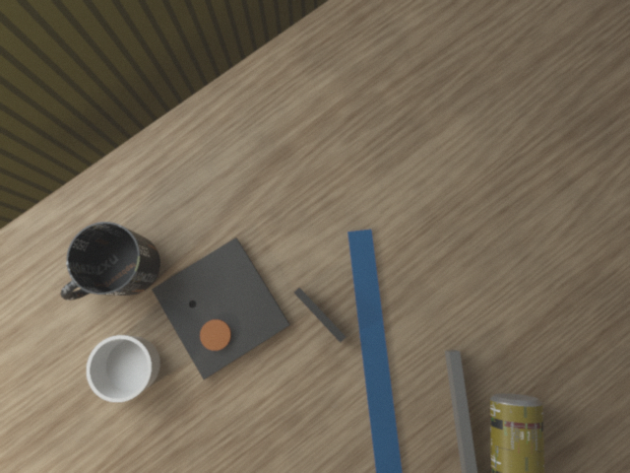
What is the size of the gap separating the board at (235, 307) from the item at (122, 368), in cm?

3.1 cm

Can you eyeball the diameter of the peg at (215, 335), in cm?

3.4 cm

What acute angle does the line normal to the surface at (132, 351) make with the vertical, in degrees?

0°

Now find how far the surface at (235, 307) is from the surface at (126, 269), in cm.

13.9 cm

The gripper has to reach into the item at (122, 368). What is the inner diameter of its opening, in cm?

6.3 cm

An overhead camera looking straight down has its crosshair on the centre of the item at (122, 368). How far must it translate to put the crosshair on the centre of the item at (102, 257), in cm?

11.7 cm

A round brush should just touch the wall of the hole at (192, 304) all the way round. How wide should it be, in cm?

0.9 cm

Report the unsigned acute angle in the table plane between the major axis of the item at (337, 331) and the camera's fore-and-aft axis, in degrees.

42°

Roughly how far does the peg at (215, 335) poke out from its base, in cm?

0.6 cm

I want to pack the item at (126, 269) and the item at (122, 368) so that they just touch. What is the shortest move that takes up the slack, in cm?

4.4 cm

